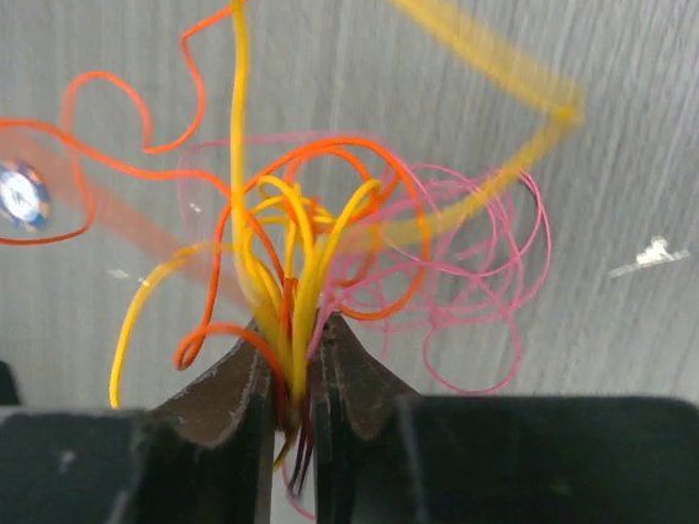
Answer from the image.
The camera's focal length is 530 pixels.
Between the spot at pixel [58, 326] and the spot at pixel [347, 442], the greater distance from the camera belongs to the spot at pixel [58, 326].
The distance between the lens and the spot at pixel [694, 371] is 189 millimetres.
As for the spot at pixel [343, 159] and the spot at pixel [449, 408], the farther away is the spot at pixel [343, 159].
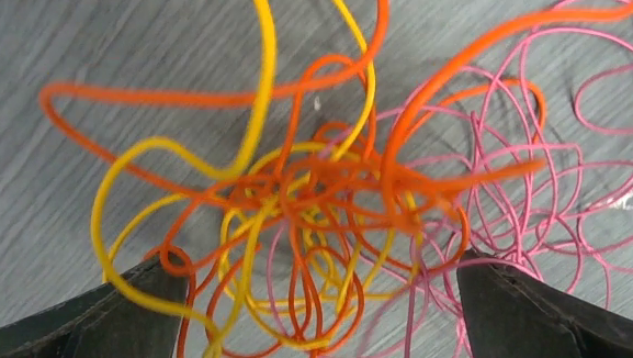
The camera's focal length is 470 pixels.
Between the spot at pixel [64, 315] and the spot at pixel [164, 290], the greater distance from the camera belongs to the spot at pixel [164, 290].
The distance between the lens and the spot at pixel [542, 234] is 181 millimetres.
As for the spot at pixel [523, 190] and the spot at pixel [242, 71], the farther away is the spot at pixel [523, 190].
